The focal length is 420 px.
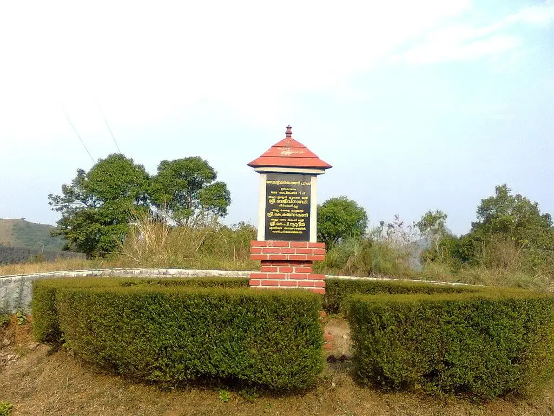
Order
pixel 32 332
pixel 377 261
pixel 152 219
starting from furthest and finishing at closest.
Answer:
pixel 152 219, pixel 377 261, pixel 32 332

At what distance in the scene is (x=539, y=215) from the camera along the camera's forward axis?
1492 cm

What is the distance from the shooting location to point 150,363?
3920 mm

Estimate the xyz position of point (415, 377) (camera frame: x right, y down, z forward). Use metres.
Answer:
(1.23, 1.50, 3.77)

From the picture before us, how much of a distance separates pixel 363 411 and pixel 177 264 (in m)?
6.68

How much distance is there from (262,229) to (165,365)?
185 centimetres

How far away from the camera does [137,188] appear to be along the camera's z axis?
25469 millimetres

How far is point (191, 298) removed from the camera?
391cm

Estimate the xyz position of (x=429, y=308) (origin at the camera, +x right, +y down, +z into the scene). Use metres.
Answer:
(1.37, 0.90, 3.82)

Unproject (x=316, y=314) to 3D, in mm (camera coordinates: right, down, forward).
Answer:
(354, 960, 3834)

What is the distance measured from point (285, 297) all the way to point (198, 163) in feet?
81.3

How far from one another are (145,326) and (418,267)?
8178 mm

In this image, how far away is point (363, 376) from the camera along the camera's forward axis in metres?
3.95

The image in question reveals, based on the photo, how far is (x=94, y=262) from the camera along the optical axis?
1019 centimetres

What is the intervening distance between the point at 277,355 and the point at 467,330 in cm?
173

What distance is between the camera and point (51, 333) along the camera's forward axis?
211 inches

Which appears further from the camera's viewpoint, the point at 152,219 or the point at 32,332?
the point at 152,219

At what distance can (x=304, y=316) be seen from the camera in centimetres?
380

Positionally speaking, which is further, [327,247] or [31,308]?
[327,247]

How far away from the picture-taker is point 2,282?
22.5ft

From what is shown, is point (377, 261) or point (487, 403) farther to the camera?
point (377, 261)

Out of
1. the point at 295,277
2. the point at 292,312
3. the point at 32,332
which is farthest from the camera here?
the point at 32,332

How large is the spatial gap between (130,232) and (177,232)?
69.1 inches
